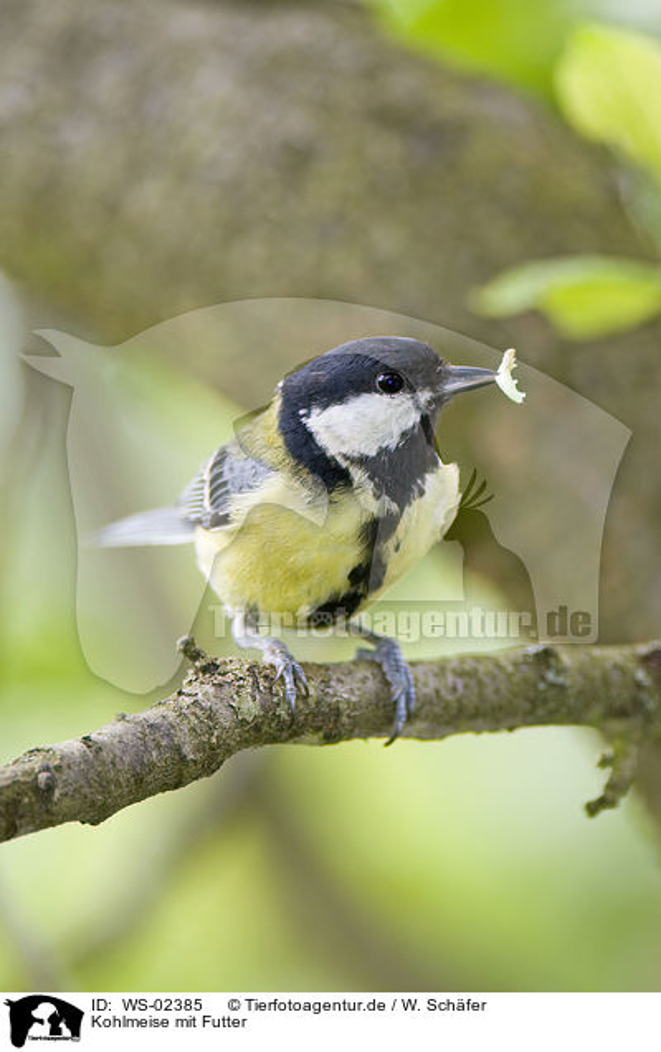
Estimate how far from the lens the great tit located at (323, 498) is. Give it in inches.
Depth: 10.3 in.

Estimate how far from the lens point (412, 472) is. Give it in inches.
Depth: 10.2 in.

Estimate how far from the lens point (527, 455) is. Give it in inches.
Depth: 13.6 in.

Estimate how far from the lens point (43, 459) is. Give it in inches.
Depth: 14.7 in.

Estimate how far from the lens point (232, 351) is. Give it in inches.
Depth: 14.2 in.

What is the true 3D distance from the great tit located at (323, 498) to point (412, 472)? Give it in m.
The distance is about 0.015 m.

